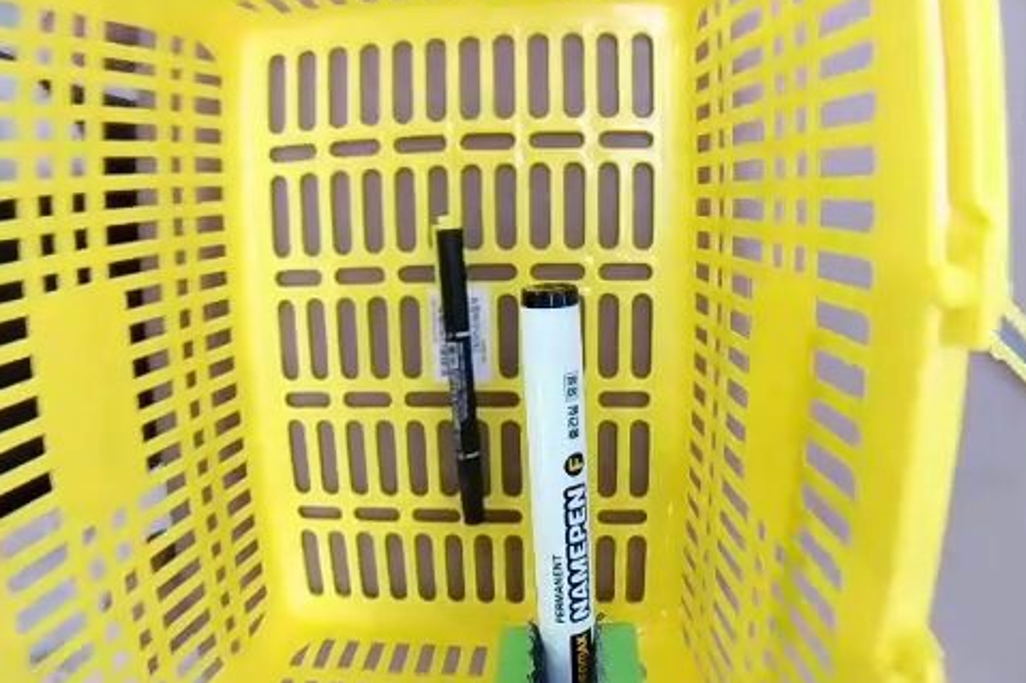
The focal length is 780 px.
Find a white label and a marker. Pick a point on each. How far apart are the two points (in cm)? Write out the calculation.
White label: at (480, 302), depth ~ 31.5 cm
Marker: at (446, 238), depth ~ 29.5 cm
Difference across the image ~ 2.6 cm
Depth difference = 31.5 - 29.5 = 2.0 cm
Total distance = sqrt(difference across the image**2 + depth difference**2) = sqrt(2.6**2 + 2.0**2) = 3.3 cm
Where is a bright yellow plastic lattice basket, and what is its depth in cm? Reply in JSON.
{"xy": [166, 144], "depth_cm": 25.0}
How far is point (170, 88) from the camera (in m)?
0.247
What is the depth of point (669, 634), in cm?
34.1
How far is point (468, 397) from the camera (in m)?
0.317
